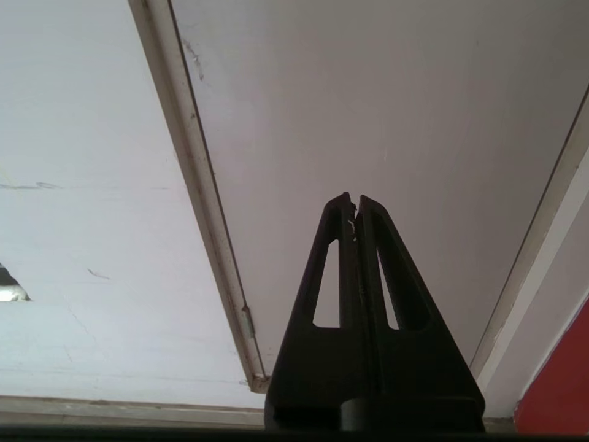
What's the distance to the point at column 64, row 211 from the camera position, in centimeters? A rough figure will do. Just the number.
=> 68
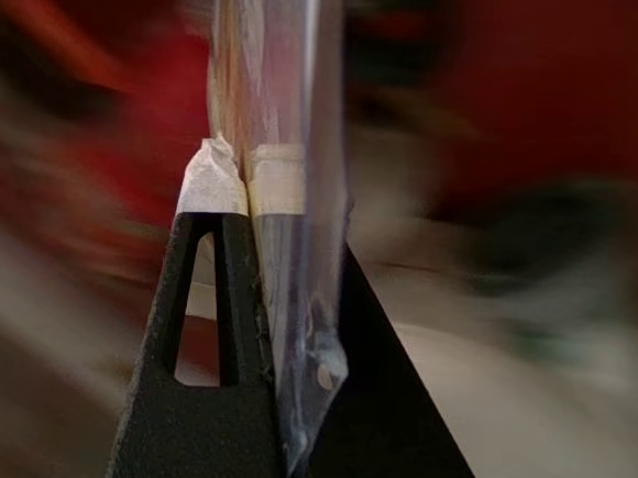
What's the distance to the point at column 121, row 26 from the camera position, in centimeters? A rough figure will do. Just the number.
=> 36
